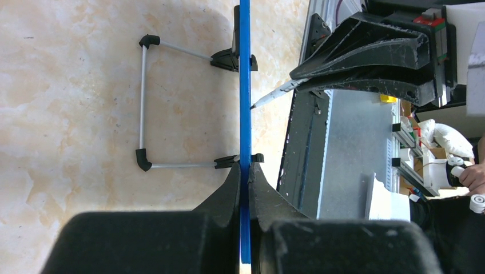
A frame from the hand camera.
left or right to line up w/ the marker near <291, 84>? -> right
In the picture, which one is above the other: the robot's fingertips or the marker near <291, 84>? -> the marker near <291, 84>
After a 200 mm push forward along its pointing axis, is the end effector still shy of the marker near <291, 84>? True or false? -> false
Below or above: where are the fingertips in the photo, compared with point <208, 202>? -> above
